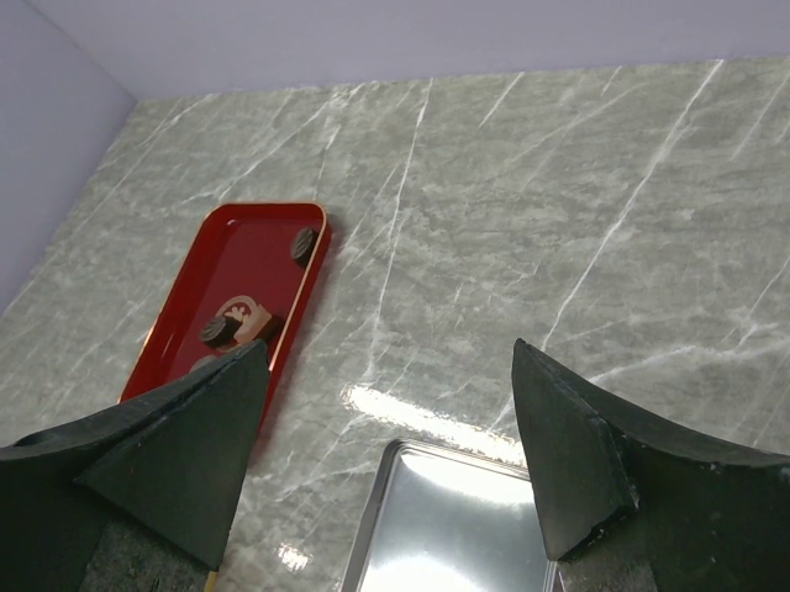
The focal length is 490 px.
At what distance from the camera does the red tray at [240, 253] appear? About 0.489 m
Which side of the fingers is the red tray at [240, 253] on, and how far over? Left: 0.163 m
